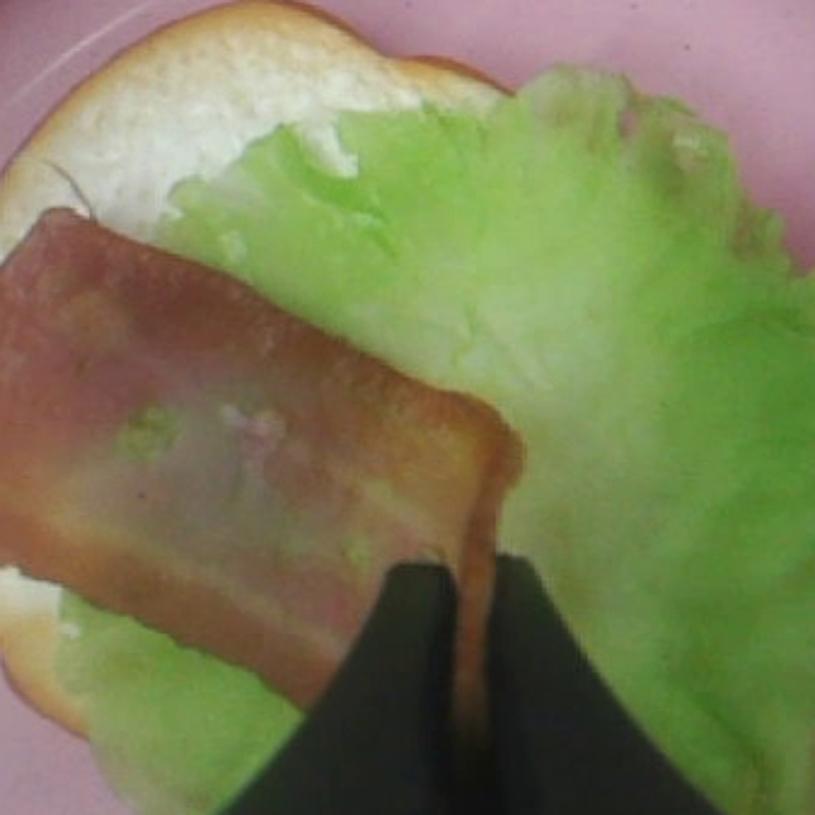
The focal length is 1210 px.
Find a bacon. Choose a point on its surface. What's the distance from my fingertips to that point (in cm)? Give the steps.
Where the fingertips would meet: pixel (459, 651), depth: about 12.0 cm
Bacon: pixel (131, 431), depth: about 14.6 cm
Ahead = object depth - fingertip depth = 14.6 - 12.0 = 2.6 cm
Right of the fingertips: about -3.9 cm
Down from the fingertips: about -2.0 cm
Distance = sqrt(ahead^2 + right^2 + down^2) = sqrt(2.6^2 + (-3.9)^2 + (-2.0)^2) = 5.1 cm
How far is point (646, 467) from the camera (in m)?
0.16
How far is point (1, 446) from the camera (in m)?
0.14
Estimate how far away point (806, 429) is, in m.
0.16
